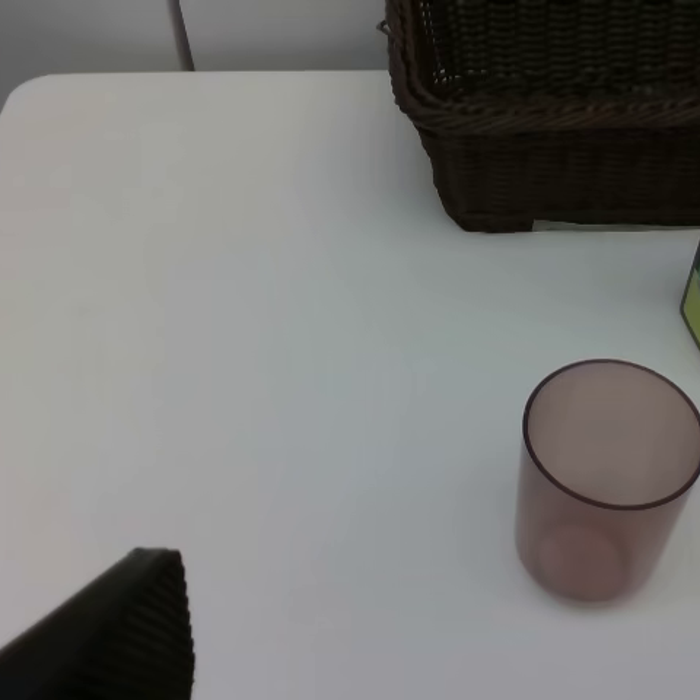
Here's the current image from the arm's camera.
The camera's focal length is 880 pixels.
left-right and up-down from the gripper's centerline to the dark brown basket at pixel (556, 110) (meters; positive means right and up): [0.051, 0.014]
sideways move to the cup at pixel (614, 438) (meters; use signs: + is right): 0.067
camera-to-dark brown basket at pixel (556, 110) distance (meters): 0.451
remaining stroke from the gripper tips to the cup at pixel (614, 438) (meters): 0.232
